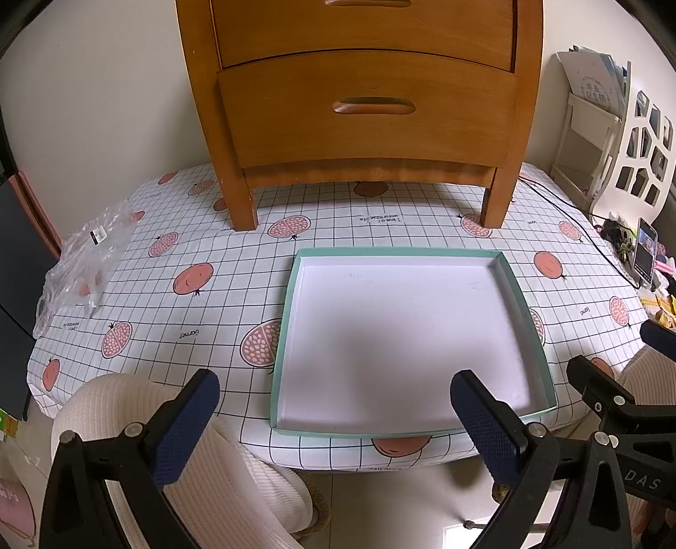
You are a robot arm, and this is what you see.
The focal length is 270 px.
[request] What is the true 3D distance from the grid-patterned cloth at (192, 308) to the spot at pixel (494, 181) (centimeters)? Write 'absent' for anything that's not in the picture.
[reply] 47.4
[request] Quick one: depth of the spot at pixel (489, 131) (centimeters)?
[reply] 28.6
[request] closest to cam between the wooden nightstand at (357, 121) and the spot at pixel (269, 59)? Write 'absent' for anything that's not in the picture.
[reply] spot at pixel (269, 59)
